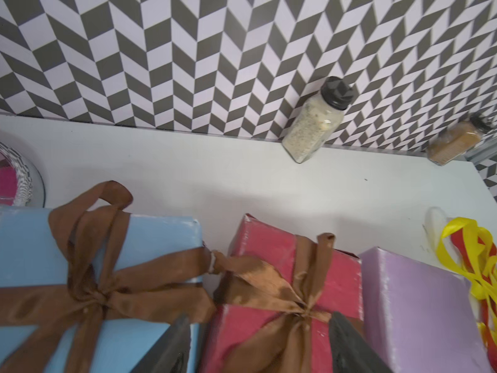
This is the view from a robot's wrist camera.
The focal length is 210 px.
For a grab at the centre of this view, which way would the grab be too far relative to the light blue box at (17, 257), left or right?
right
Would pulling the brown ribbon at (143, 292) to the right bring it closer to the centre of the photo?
yes
